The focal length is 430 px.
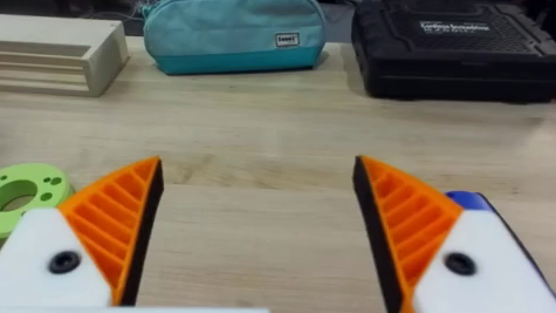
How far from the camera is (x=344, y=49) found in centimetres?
62.6

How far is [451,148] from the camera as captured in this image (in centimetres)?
45.9

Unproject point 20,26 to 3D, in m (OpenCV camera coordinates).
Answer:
(-0.337, -0.170, 0.536)

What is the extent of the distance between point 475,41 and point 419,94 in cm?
8.9

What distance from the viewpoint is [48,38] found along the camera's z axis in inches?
20.15

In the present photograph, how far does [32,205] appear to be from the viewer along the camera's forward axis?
0.347m

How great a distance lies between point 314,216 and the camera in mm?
380

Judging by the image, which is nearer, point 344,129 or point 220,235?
point 220,235

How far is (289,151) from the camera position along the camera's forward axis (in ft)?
1.456

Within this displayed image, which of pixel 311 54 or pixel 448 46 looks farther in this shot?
pixel 311 54

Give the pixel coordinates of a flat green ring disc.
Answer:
(7, 203)

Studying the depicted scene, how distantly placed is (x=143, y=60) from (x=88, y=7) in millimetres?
2539

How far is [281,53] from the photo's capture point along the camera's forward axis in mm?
557

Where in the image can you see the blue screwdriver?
(476, 203)

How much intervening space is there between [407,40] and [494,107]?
12.9 centimetres

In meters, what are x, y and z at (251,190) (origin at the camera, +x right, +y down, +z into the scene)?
(-0.026, 0.032, 0.400)

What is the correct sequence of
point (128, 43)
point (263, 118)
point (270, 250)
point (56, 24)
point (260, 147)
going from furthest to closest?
point (128, 43)
point (56, 24)
point (263, 118)
point (260, 147)
point (270, 250)

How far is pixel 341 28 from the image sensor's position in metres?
1.480

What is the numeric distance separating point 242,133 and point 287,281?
18.8 cm
